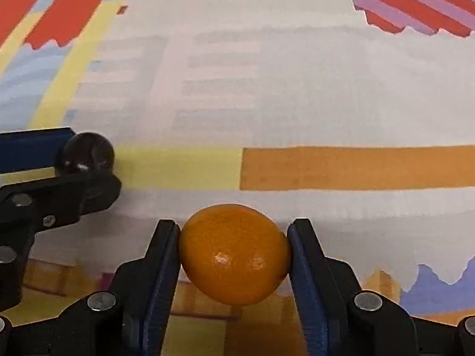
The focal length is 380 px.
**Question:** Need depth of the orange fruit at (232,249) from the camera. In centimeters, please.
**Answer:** About 10.4cm from the camera.

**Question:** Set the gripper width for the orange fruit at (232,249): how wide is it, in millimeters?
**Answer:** Just about 34mm.

